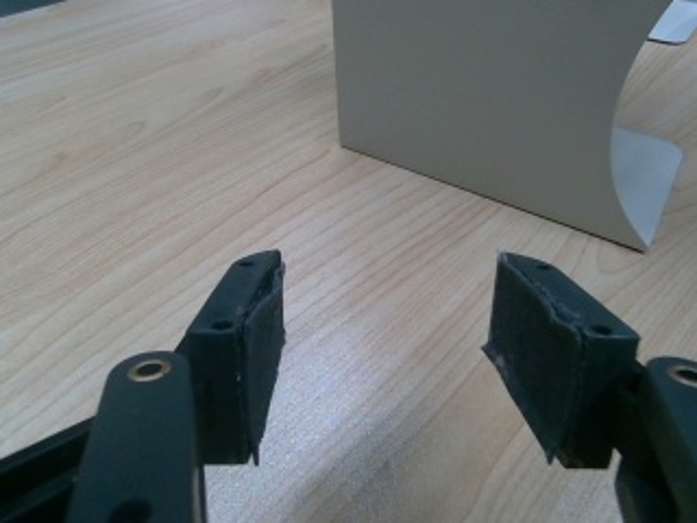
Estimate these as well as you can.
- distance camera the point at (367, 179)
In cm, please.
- 20.9 centimeters
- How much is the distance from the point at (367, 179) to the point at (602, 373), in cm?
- 15.2 centimeters
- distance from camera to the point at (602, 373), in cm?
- 7.0 centimeters
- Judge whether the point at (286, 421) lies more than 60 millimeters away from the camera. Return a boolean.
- True
